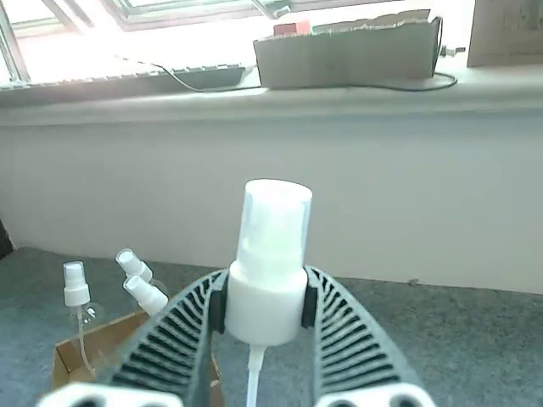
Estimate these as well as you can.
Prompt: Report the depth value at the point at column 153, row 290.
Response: 369mm.

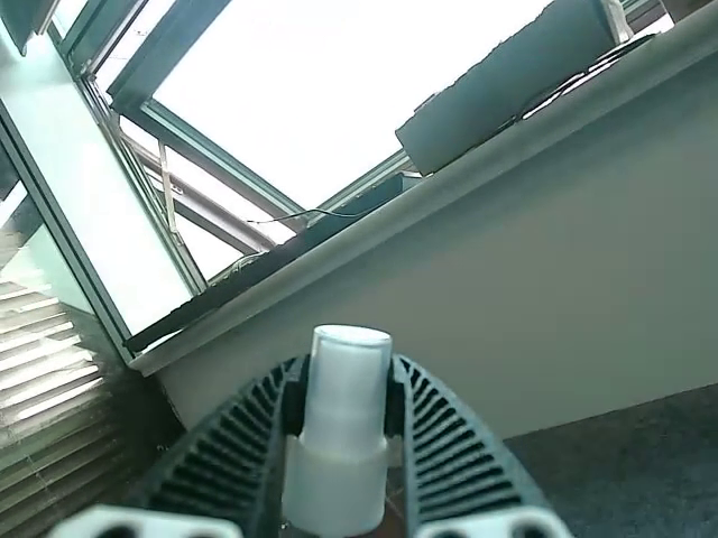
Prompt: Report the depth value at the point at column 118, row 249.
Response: 907mm.

